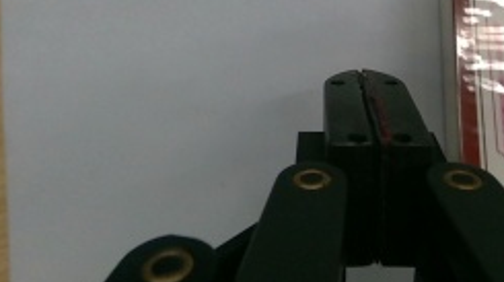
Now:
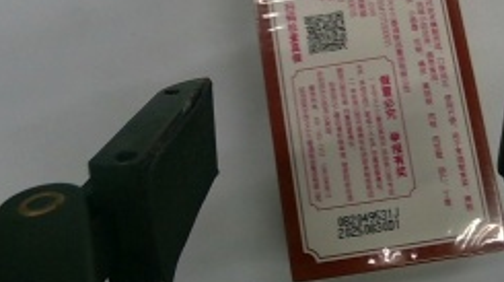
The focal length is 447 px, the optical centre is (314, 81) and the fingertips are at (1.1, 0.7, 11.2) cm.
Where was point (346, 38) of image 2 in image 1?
out of view
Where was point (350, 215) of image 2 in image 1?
out of view
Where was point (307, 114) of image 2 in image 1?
[501, 50]
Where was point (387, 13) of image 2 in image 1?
out of view
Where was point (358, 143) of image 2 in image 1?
out of view
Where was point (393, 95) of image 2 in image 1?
out of view
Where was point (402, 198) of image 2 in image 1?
out of view
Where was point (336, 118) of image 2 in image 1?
out of view
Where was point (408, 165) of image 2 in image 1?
out of view
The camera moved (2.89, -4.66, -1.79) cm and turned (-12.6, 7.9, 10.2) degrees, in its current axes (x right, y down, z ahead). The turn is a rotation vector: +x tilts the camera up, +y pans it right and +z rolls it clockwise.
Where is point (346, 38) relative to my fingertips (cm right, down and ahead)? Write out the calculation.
Same point in image 1: out of view, so can't triangulate
Estimated depth ≈ 12.9 cm
Right of the camera = (x - centre x) · depth / focal length = (346 - 314) · 12.9 / 447 = 0.9 cm
Down from the camera = (y - centre y) · depth / focal length = (38 - 81) · 12.9 / 447 = -1.2 cm
From the fingertips = (right, down, depth) - fingertips = (0.9, -1.2, 12.9) - (1.1, 0.7, 11.2) = (-0.2, -1.9, 1.7) cm
Would closing now pinch that exact spot? no
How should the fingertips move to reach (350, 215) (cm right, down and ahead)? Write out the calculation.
Same point in image 1: out of view, so can't triangulate
Estimated depth ≈ 12.1 cm
Right of the camera = (x - centre x) · depth / focal length = (350 - 314) · 12.1 / 447 = 1.0 cm
Down from the camera = (y - centre y) · depth / focal length = (215 - 81) · 12.1 / 447 = 3.6 cm
From the fingertips = (right, down, depth) - fingertips = (1.0, 3.6, 12.1) - (1.1, 0.7, 11.2) = (-0.1, 2.9, 0.9) cm
Would closing now pinch that exact spot? no
